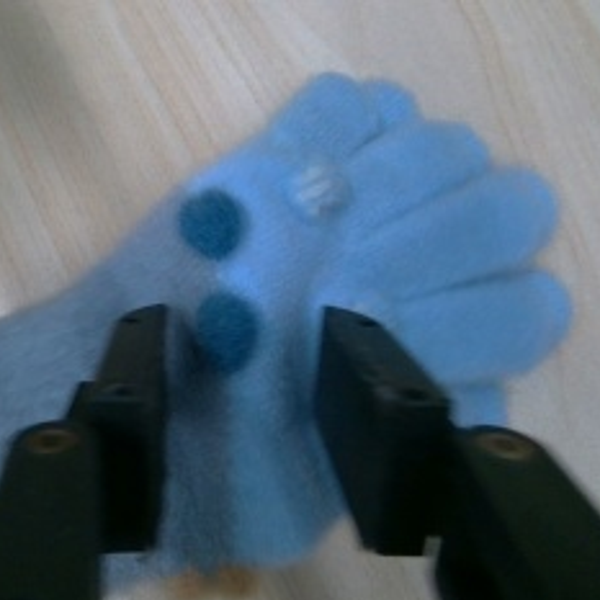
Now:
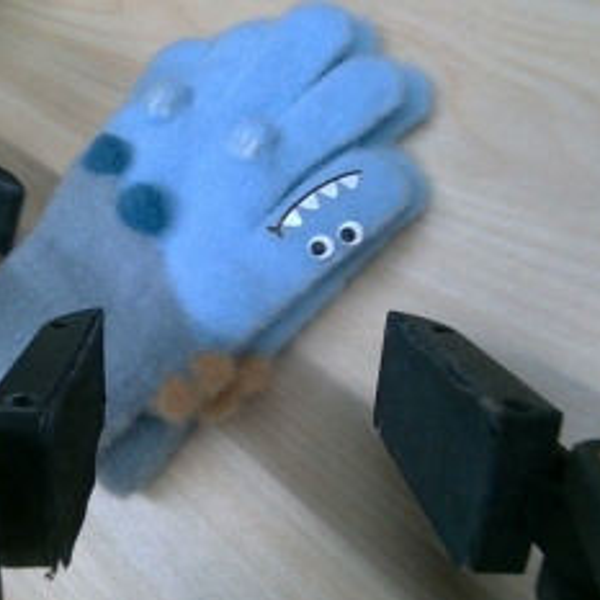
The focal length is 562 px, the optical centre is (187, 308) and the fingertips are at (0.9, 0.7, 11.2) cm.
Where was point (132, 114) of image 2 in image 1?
[269, 176]
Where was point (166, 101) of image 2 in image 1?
[323, 200]
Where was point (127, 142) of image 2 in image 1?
[245, 216]
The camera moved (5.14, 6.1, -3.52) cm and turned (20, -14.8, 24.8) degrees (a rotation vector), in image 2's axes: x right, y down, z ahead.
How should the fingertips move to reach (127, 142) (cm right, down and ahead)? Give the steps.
Same point in image 1: (245, 216)
Lens distortion: small
Corrected for the turn = (245, 216) rotated by (-20, 14.8, -24.8) degrees = (391, 360)
Parallax in x = 391 − 127 = 264 px
Pixels from centre = 391 − 187 = 204 px
Depth = (focal length × move right − pixels from centre × move ahead) ÷ parallax = (562 × 5.14 − 204 × (-3.52)) ÷ 264 = (2888.68 − (-718.08)) ÷ 264 = 3606.76 ÷ 264 = 13.7 cm
Right of the camera = (x − centre x) × depth ÷ focal length = (127 − 187) × 13.7 ÷ 562 = -1.5 cm
Down from the camera = (y − centre y) × depth ÷ focal length = (142 − 308) × 13.7 ÷ 562 = -4.0 cm
From the fingertips = (right, down, depth) − fingertips = (-1.5, -4.0, 13.7) − (0.9, 0.7, 11.2) = (-2.4, -4.7, 2.5) cm
Between the fingers? no
